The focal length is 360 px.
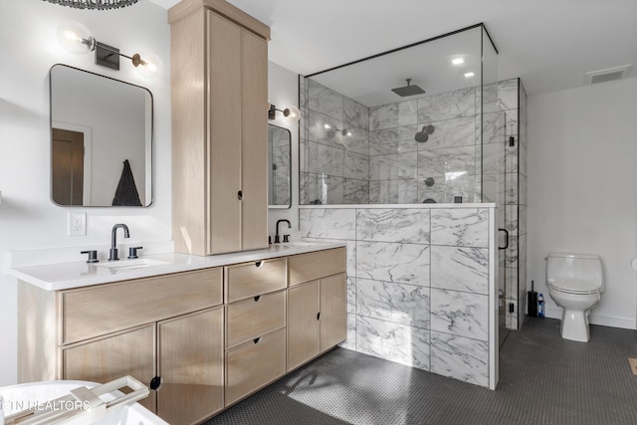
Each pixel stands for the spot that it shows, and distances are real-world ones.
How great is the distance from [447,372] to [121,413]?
2.15 metres

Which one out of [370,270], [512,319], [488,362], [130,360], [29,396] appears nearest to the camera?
[29,396]

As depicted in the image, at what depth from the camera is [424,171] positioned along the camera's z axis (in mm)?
3521

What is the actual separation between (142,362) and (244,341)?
24.1 inches

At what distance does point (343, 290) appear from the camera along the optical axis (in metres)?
3.00

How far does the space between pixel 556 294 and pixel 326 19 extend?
3.08m

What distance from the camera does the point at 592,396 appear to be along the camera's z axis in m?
2.23

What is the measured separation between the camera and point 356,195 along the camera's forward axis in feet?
11.9

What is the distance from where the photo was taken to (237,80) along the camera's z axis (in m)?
2.32

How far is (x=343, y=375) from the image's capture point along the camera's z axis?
2.53 m

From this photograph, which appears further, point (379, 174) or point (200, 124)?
point (379, 174)

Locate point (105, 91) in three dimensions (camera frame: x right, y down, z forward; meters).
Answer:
(-1.21, -0.69, 2.01)

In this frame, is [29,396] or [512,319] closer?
[29,396]

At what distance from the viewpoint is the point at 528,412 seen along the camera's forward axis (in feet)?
6.80

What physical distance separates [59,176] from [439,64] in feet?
9.14

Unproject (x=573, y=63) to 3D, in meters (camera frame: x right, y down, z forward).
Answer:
(2.28, -1.33, 3.17)

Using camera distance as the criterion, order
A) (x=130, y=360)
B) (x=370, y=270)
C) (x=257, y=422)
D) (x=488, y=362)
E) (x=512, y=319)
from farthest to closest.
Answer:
(x=512, y=319) → (x=370, y=270) → (x=488, y=362) → (x=257, y=422) → (x=130, y=360)

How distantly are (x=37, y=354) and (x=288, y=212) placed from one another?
6.71 ft

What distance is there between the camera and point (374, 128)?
3.78 m

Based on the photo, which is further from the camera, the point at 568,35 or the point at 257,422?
the point at 568,35

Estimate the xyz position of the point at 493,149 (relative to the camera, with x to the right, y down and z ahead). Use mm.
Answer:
(1584, -569, 3223)

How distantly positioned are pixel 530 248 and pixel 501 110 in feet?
5.25

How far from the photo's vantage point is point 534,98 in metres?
3.97
